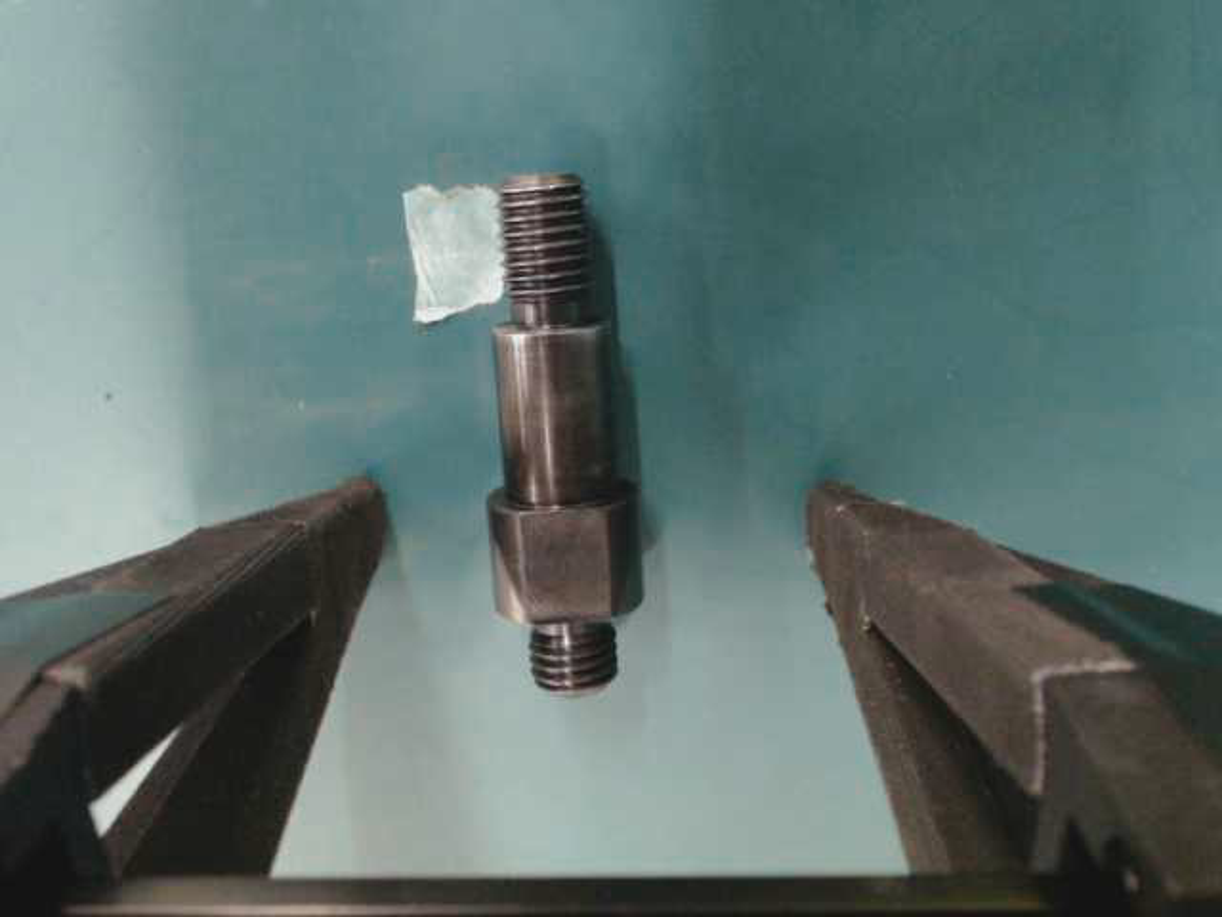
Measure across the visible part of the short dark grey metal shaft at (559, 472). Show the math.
Actual size ≈ 6.6 cm
Edges: (538, 177), (575, 693)
Apparent size = √((575 - 538)² + (693 - 177)²) = 517 px
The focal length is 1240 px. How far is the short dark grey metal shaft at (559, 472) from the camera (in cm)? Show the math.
Distance from the camera = focal length × actual size / apparent size = 1240 × 6.6 / 517 = 15.8 cm
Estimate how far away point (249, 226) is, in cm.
15.5
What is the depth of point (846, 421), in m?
0.166
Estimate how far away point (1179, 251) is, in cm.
16.0
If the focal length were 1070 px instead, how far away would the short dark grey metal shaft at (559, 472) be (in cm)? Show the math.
Distance from the camera = focal length × actual size / apparent size = 1070 × 6.6 / 517 = 13.7 cm
